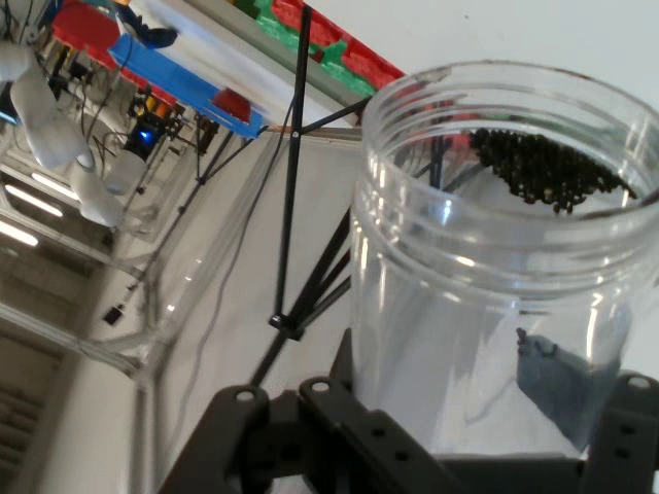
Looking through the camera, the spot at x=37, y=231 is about 491.9 cm away.
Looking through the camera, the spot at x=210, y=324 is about 273.4 cm away.
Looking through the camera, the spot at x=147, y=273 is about 426.5 cm away.
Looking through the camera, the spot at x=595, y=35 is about 47.1 cm away.
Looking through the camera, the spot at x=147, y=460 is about 268.7 cm away.
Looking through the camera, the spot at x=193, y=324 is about 298.9 cm away.
